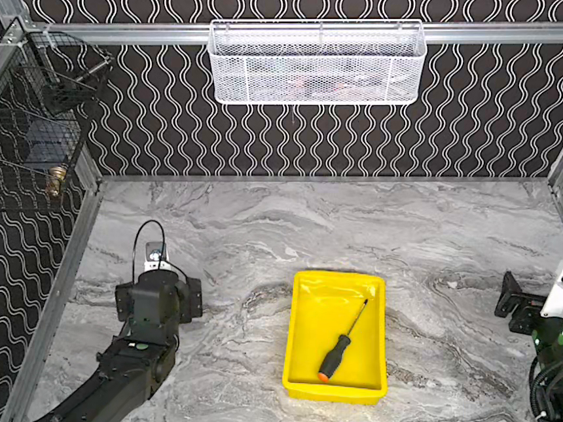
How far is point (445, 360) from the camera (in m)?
0.934
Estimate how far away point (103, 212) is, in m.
1.163
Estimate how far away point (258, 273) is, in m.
1.059
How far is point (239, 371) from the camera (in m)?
0.921
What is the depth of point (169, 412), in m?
0.870
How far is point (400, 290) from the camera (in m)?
1.028
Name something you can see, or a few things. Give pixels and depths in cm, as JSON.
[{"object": "orange black handled screwdriver", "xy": [329, 364], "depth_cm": 89.4}, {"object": "yellow plastic bin", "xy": [325, 306], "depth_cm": 100.5}]
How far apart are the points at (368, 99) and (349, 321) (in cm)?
43.8
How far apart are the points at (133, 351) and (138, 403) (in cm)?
7.5
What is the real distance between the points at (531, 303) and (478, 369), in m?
0.234
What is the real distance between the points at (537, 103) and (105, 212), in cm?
103.0
